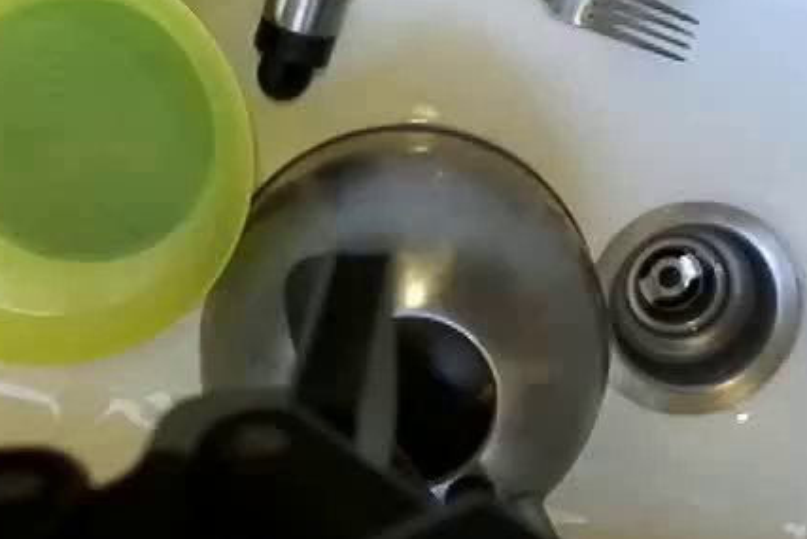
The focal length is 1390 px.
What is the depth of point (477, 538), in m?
0.095
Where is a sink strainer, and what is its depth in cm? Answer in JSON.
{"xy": [692, 267], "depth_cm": 69.3}
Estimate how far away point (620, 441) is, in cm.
71.0
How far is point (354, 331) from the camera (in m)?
0.137
